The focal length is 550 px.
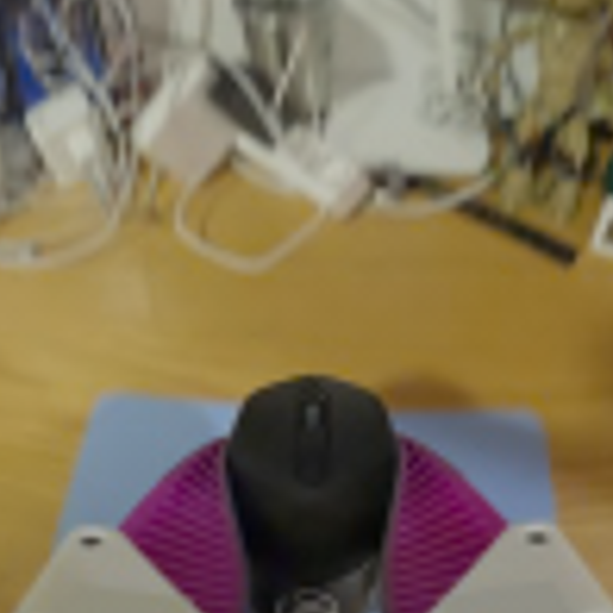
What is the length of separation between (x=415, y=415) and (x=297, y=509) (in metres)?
0.194

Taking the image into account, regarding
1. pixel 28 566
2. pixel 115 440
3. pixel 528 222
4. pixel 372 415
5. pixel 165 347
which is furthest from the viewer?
pixel 528 222

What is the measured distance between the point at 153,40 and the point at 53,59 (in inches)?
4.17

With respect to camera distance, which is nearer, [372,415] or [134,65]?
[372,415]

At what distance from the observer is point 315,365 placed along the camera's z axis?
0.333m

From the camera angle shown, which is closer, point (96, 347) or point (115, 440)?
point (115, 440)

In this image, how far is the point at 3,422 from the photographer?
0.310m

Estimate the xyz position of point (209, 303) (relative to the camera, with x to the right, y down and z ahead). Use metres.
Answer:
(-0.065, -0.001, 0.368)

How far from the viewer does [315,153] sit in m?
0.398

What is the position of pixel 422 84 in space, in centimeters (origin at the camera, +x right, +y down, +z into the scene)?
(11.3, -21.1, 48.8)

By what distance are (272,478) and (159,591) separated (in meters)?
0.043

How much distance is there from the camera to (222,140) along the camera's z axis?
432 millimetres

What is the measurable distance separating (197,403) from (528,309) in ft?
0.729

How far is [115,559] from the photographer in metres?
0.096

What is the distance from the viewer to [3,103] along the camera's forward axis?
0.467 meters

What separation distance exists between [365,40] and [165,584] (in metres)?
0.506

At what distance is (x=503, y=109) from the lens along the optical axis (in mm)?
463

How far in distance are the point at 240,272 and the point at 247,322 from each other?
46mm

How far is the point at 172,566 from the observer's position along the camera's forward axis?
96 mm

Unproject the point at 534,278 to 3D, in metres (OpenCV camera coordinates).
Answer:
(0.162, -0.016, 0.365)

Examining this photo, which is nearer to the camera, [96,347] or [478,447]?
[478,447]

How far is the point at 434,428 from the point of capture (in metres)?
0.300

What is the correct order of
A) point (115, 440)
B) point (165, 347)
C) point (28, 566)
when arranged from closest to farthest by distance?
point (28, 566) → point (115, 440) → point (165, 347)
